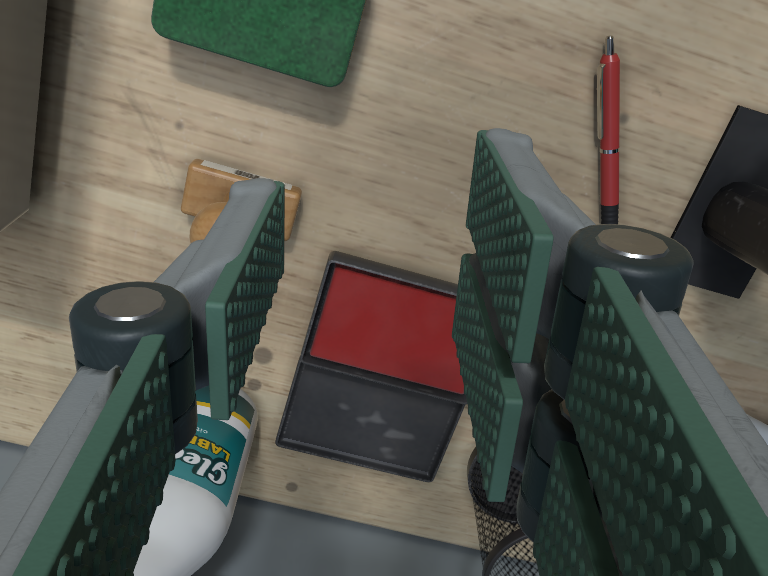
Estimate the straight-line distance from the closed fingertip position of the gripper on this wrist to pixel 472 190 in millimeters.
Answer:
34

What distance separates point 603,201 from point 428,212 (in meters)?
0.098

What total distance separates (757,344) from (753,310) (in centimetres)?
2.5

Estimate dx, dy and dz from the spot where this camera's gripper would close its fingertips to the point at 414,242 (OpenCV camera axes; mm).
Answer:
(20, -23, 252)

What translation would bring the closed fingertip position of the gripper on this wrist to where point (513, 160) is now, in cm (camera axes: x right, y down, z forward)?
(3.1, -2.4, -1.7)

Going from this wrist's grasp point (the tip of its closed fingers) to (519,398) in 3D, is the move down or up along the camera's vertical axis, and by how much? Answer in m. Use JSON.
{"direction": "down", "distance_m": 0.025}

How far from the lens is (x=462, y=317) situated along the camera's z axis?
19.5 cm

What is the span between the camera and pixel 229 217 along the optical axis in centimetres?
16.5

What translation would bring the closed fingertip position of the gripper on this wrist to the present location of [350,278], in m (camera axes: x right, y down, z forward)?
(-0.017, -0.001, 0.247)

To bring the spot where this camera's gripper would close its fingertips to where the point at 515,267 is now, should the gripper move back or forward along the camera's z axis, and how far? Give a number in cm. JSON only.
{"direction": "back", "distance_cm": 4.3}

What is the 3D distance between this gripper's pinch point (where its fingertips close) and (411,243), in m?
0.254

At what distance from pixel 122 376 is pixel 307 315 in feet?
1.119

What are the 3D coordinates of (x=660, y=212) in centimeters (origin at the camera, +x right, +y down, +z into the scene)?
(15.8, -4.3, 41.8)

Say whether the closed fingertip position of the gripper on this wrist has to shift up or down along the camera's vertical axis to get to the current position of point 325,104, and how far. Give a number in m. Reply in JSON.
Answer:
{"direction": "up", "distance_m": 0.094}

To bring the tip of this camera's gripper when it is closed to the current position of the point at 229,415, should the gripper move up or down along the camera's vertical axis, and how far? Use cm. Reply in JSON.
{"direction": "down", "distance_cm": 2.9}

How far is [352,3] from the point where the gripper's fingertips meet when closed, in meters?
0.209

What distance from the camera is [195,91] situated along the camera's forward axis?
0.390 m

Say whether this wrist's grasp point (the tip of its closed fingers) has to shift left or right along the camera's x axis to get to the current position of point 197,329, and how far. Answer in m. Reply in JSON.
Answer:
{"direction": "left", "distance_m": 0.034}

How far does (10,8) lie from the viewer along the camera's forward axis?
12.57 inches

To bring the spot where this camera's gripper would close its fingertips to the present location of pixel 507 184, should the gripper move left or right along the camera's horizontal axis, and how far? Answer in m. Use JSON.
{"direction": "right", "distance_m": 0.027}
